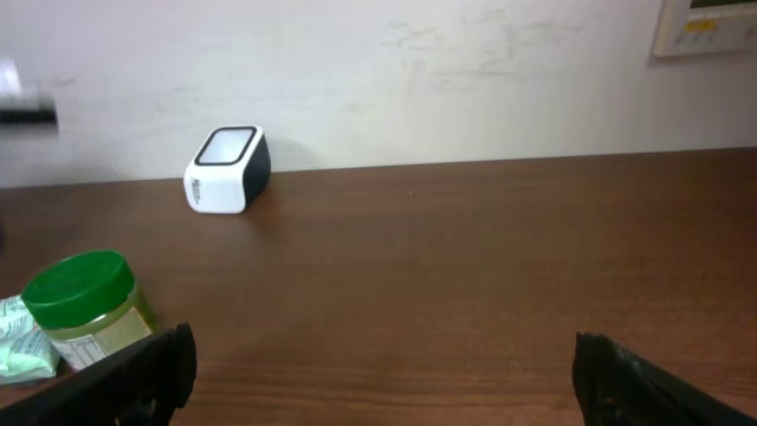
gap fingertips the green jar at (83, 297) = 27 cm
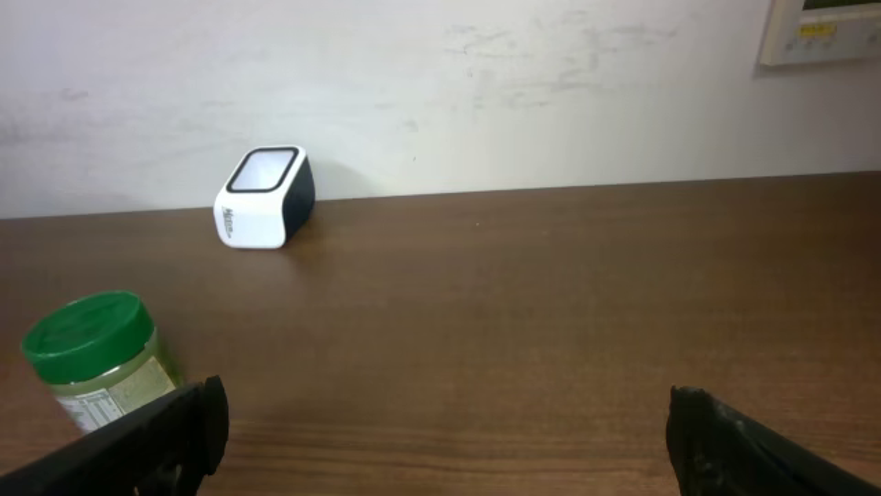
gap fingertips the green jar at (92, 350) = 27 cm
